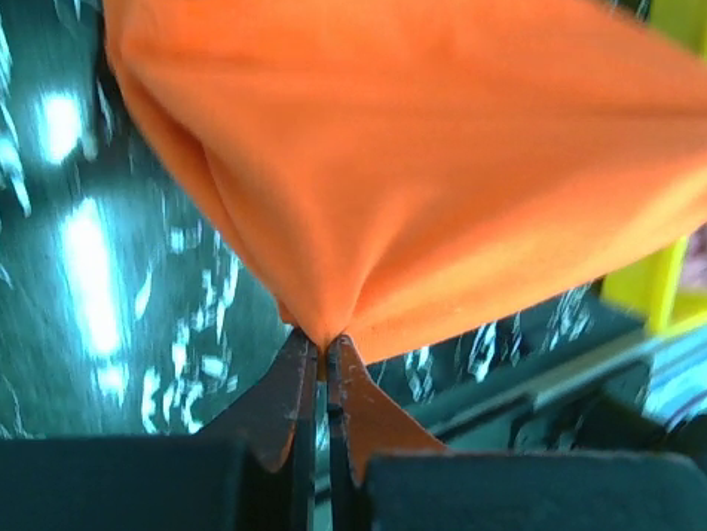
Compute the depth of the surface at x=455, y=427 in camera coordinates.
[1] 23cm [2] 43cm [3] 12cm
[2]
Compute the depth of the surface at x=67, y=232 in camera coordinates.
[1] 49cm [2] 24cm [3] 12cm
[2]
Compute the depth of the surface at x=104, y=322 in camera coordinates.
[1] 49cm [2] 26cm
[2]
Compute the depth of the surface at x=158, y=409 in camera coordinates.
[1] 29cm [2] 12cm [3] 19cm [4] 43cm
[1]
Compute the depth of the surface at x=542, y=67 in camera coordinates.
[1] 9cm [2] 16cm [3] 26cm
[3]
